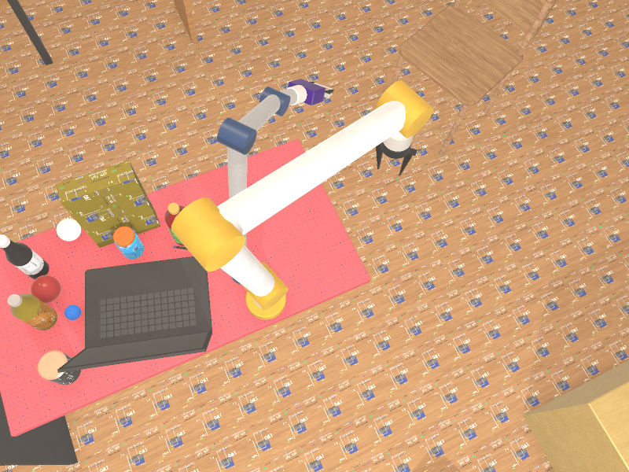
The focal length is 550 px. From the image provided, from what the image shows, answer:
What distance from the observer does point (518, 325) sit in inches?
99.10

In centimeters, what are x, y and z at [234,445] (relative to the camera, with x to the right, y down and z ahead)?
(-32.8, 86.1, 226.1)

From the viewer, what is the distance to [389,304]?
252.3cm

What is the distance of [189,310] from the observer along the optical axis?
1.570 m

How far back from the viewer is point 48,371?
4.569 ft

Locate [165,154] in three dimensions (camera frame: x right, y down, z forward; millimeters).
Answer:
(-747, -408, 2759)

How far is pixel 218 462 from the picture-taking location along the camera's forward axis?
223.5cm

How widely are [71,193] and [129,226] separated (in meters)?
0.254

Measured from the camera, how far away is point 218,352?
2402 mm

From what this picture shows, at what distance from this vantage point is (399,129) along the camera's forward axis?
1.198 meters

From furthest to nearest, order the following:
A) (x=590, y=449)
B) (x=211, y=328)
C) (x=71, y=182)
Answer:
(x=590, y=449)
(x=211, y=328)
(x=71, y=182)

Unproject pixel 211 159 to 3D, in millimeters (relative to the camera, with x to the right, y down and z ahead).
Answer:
(-519, -385, 2762)

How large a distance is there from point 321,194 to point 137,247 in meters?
0.579

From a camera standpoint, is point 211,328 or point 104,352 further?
point 211,328

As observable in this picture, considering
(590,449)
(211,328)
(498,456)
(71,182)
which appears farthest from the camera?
(498,456)

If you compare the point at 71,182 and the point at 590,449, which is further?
the point at 590,449

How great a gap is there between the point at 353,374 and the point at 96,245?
1253mm

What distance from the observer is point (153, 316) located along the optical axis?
5.108 ft

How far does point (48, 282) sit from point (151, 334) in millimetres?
318

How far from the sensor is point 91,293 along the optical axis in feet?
5.163

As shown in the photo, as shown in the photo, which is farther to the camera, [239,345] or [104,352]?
[239,345]

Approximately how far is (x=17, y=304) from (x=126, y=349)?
288mm

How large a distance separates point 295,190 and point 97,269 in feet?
2.781
